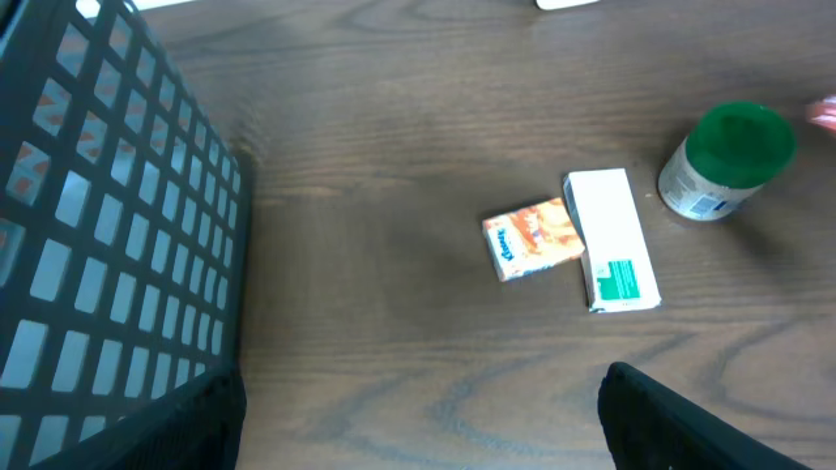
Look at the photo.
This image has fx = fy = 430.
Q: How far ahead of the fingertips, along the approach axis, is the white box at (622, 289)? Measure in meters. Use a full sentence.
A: Measured along the approach axis, the fingertips are short of the white box at (622, 289) by 0.217 m.
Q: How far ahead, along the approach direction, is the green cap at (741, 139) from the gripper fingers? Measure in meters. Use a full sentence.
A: Along where the gripper points, the separation between its tips and the green cap at (741, 139) is 0.244 m.
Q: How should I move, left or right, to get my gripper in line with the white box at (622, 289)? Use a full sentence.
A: To bring the tool in line with the white box at (622, 289), nudge it right.
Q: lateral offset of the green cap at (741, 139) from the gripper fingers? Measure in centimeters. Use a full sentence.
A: Centering the tool tip on the green cap at (741, 139) calls for a sideways translation of 24.0 cm right.
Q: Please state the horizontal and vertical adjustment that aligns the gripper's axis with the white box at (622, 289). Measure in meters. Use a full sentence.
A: The in-plane displacement from the gripper axis to the white box at (622, 289) amounts to 0.162 m right and 0.117 m down.
